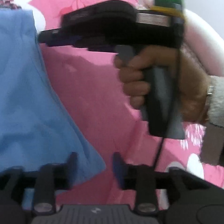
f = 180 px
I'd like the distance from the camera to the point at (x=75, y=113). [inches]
Roughly 9.0 inches
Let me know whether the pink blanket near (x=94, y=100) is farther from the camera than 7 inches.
Yep
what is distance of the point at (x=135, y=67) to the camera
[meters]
Roughly 0.178 meters
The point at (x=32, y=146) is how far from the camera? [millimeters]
Roughly 165 millimeters
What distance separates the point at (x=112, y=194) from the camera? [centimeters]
Roughly 21.1 centimeters
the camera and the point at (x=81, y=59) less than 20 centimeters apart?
Nope
